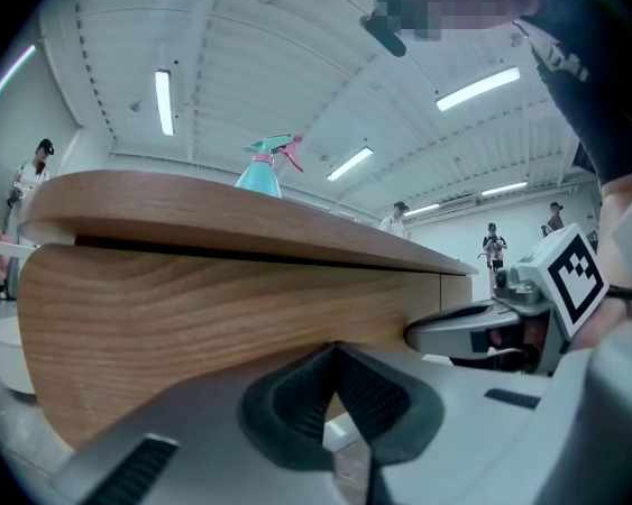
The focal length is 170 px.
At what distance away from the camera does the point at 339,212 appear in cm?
487.1

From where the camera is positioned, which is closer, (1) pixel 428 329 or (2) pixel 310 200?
(1) pixel 428 329

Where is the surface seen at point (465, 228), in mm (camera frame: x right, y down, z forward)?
(4387, -775, 3941)

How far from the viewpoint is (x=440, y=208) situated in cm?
429.2

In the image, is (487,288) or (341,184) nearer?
(487,288)

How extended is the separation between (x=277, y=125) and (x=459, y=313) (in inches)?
126.15

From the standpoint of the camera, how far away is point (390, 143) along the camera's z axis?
2588 mm

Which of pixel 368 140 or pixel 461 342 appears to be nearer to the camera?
pixel 461 342

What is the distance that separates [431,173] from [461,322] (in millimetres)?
4389

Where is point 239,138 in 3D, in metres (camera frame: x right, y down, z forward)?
(-1.386, -2.038, 2.630)

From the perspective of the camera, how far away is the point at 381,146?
2.71 metres

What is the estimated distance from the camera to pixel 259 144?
0.22 metres

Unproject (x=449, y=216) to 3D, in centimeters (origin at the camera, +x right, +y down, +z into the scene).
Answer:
(402.3, -116.5, 422.9)

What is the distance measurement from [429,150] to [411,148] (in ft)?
1.11

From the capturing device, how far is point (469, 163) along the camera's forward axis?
8.343 feet

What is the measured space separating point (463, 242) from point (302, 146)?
16.388 ft

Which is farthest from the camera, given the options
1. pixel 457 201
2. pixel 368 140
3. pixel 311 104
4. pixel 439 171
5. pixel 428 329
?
pixel 457 201

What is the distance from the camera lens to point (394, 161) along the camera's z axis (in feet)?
10.00

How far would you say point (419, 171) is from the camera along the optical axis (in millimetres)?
3199

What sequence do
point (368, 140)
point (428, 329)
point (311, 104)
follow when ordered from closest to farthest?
point (428, 329) < point (311, 104) < point (368, 140)

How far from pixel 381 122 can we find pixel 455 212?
376.0 cm

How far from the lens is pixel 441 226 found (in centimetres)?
454.1

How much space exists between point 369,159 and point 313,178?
4.582ft
